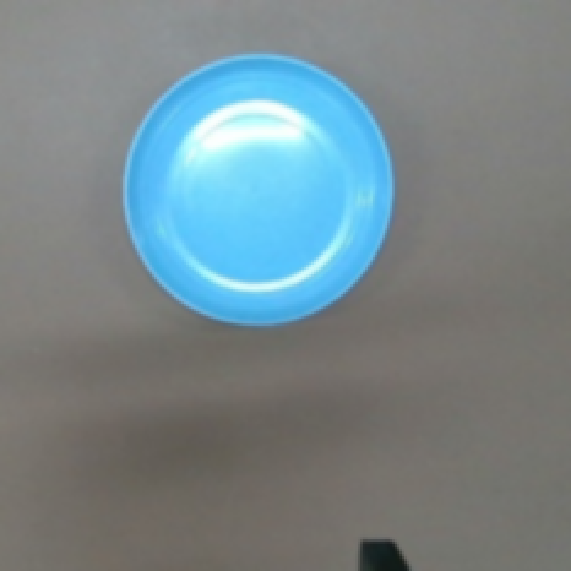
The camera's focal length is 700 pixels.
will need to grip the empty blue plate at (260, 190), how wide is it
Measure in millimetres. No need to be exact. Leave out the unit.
199
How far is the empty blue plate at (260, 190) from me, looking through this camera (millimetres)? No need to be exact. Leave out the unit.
529
